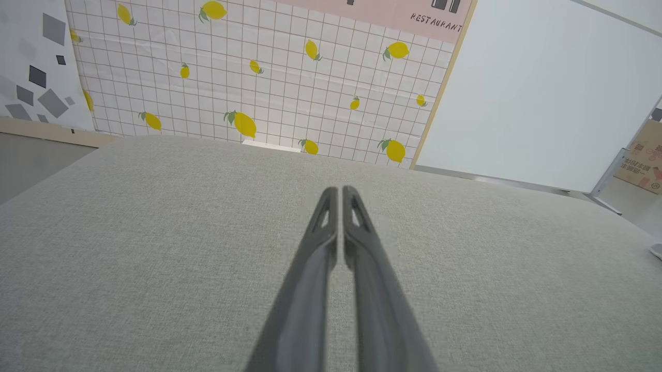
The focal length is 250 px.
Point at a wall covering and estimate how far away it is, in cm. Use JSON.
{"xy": [267, 71], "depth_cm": 83.6}
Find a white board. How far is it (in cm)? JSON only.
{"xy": [552, 93], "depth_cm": 104.6}
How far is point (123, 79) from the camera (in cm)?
83.3
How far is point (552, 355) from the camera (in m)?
0.210
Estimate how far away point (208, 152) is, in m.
0.402
